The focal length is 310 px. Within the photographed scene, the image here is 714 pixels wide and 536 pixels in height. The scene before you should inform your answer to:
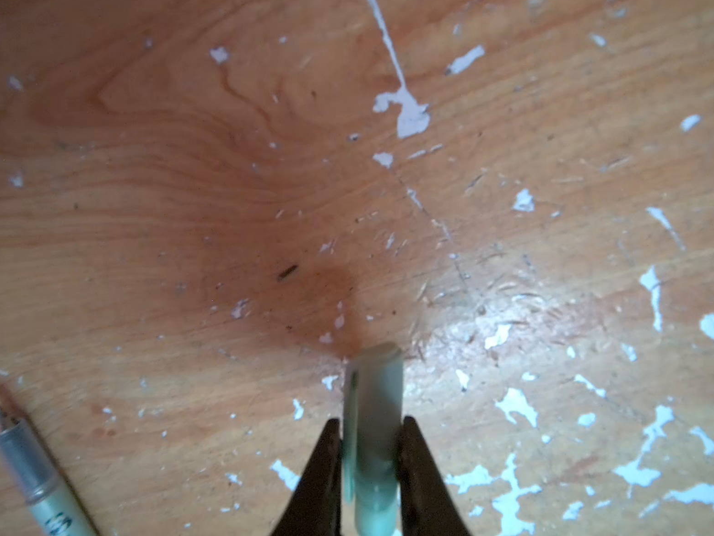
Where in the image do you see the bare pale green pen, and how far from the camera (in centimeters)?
(28, 465), 13.3 centimeters

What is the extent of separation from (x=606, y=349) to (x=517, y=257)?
4.8cm

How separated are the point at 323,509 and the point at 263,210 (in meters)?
0.078

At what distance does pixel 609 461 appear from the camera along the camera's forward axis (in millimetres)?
123

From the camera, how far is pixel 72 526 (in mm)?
140

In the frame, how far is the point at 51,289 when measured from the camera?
115mm

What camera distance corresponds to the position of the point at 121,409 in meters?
0.129

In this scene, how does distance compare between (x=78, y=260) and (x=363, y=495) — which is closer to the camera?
(x=363, y=495)

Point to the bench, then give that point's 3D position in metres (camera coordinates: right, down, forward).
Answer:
[156,183], at (-0.065, -0.026, 0.102)

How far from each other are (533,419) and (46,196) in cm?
18.9

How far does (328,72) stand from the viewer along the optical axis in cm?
8.9

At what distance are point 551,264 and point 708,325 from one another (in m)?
0.061

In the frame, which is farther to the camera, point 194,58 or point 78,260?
point 78,260

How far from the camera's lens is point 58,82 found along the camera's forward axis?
0.309 feet

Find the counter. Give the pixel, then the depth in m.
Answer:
(108,183), 0.102 m

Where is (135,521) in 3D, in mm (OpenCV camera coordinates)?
(-101, 107, 147)

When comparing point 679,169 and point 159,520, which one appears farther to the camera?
point 159,520

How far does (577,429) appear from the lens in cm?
12.0

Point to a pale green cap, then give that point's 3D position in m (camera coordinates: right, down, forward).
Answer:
[375,388], at (0.005, 0.031, 0.087)

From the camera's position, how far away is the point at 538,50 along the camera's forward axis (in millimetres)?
84

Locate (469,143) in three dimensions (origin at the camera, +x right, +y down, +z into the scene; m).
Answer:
(0.034, -0.036, 0.092)
